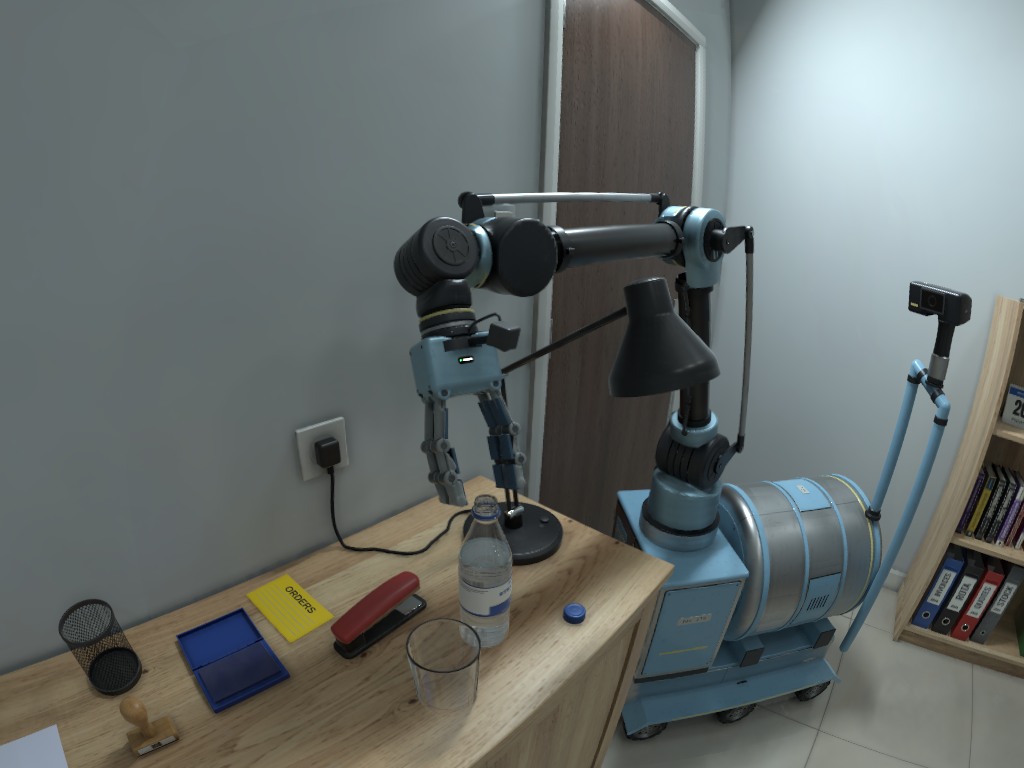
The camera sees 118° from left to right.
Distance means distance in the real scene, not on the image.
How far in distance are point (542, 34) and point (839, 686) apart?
6.714 ft

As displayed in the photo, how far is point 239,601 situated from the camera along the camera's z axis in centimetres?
59.5

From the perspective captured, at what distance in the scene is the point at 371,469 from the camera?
0.802m

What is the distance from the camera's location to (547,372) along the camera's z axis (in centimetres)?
112.3

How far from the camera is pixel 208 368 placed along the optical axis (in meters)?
0.553

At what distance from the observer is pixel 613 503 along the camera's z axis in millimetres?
1604

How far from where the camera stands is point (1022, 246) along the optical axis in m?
1.033

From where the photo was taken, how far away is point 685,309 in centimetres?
90.2

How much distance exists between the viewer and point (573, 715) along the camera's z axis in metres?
0.654

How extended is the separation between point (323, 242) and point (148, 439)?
14.03 inches

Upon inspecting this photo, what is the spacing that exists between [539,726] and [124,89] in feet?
3.117

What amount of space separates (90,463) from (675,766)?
4.828 feet

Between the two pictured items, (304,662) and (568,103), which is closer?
(304,662)

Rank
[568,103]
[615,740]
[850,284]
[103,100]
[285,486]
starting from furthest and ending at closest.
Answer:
[850,284]
[615,740]
[568,103]
[285,486]
[103,100]

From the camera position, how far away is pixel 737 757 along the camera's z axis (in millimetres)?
1019

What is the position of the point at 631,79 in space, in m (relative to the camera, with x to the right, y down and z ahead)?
(0.313, -0.798, 1.103)

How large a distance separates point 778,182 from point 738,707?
1.852 m

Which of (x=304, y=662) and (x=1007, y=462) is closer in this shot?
(x=304, y=662)

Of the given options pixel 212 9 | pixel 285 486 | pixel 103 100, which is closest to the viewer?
pixel 103 100

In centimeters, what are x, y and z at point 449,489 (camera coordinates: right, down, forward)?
(-6.4, 10.8, 49.6)

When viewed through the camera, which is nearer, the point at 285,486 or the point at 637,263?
the point at 285,486

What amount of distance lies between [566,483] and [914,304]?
3.272 feet

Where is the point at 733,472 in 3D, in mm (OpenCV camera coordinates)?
(999, 399, 2058)
